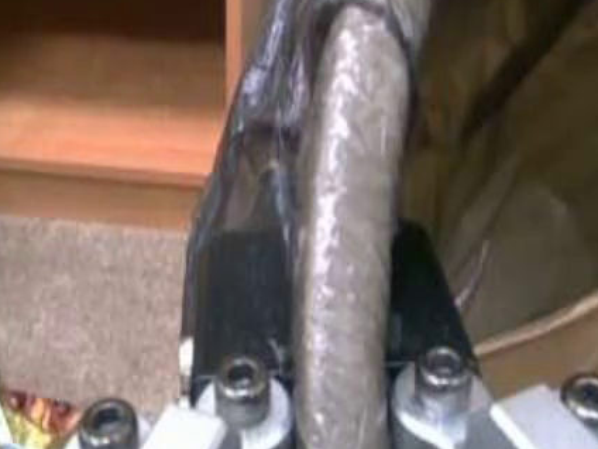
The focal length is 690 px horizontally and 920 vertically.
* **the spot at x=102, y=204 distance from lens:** 72.2 cm
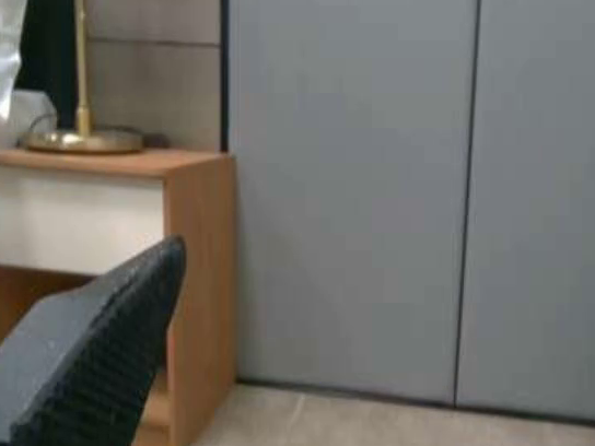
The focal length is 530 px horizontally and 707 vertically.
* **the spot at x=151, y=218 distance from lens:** 103.5 cm
